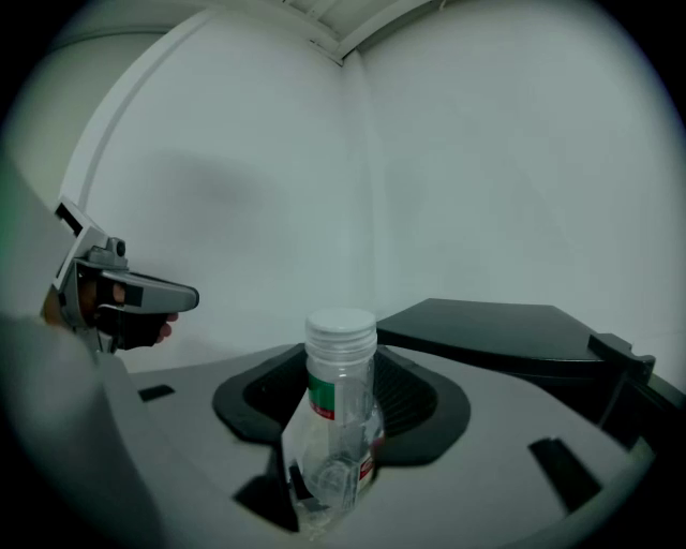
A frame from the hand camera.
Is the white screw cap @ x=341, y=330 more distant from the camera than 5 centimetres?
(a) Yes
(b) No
a

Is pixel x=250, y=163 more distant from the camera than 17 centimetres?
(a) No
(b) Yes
b

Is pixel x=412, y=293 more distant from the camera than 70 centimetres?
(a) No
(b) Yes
a

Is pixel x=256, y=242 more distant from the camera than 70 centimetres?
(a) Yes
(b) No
b

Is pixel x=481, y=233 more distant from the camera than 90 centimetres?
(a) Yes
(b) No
b

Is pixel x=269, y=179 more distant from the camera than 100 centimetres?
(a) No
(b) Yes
a

